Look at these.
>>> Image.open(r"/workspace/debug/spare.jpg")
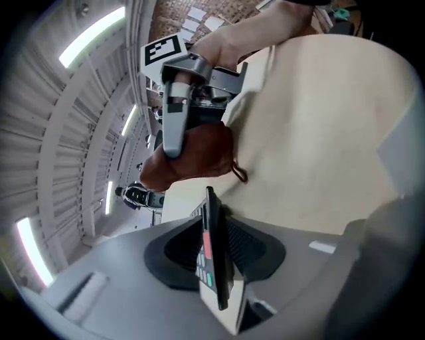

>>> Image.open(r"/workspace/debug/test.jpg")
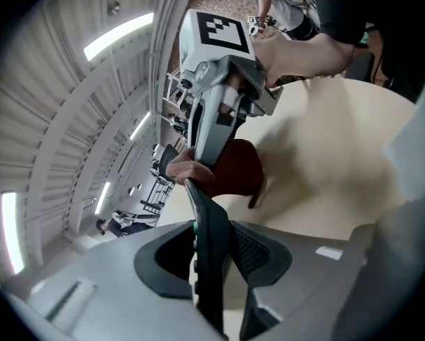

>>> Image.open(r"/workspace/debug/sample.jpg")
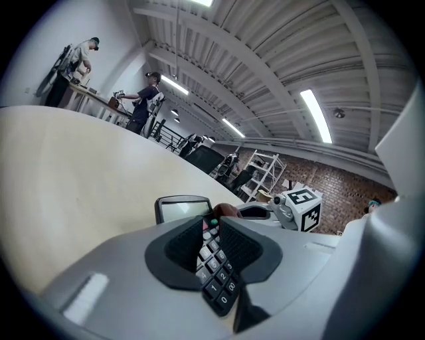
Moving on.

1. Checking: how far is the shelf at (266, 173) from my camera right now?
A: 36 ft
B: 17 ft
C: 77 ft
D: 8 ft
D
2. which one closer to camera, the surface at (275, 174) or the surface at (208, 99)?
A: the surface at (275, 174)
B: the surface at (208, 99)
A
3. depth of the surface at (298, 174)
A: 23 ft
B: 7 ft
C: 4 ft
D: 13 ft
B
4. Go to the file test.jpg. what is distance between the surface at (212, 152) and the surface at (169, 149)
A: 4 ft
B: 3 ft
A
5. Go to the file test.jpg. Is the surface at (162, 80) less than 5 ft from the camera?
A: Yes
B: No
B
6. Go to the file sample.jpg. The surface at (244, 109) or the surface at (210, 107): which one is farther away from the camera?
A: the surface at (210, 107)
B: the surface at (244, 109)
A
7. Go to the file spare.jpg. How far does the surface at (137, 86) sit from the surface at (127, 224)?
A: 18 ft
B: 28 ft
A
